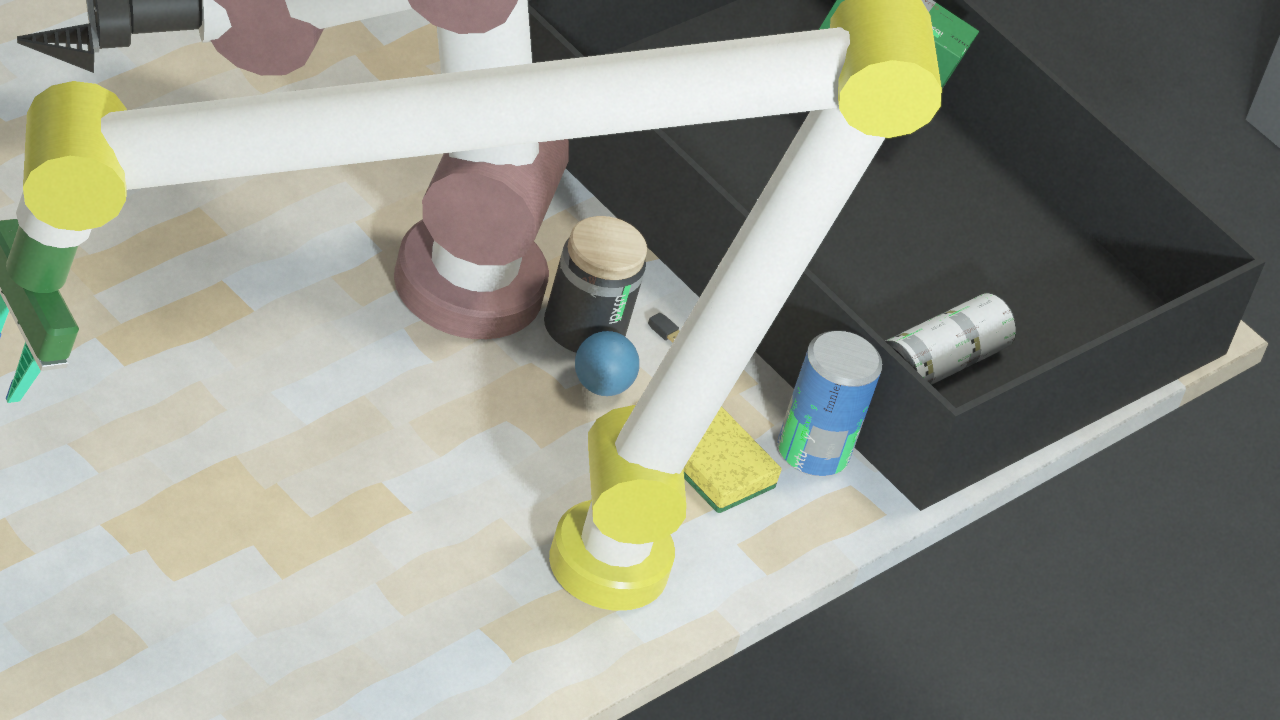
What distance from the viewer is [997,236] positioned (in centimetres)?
433.3

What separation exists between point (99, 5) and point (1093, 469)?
1.480m

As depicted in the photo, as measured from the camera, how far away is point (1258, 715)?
486.8 cm

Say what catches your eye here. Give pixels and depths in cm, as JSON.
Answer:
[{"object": "jar", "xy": [595, 281], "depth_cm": 404.1}]

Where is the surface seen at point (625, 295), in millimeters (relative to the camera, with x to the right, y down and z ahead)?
(-13, -56, 4058)

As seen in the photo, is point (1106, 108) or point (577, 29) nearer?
point (577, 29)

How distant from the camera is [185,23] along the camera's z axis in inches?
160.23

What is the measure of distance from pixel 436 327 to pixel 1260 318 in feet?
4.982

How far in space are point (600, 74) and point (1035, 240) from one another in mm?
914

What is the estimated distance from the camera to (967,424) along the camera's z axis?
13.135ft

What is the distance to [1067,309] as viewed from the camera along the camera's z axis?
4.281 metres

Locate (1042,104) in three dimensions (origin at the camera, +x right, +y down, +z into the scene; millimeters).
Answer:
(376, -239, 4349)

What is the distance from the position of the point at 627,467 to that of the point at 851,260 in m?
0.535

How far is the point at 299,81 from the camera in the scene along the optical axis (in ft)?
14.051

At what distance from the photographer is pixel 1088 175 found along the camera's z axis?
433.5 cm

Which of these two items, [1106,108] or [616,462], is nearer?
[616,462]

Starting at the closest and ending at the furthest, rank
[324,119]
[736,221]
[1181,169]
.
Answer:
[324,119]
[736,221]
[1181,169]

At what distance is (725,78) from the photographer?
11.540 feet
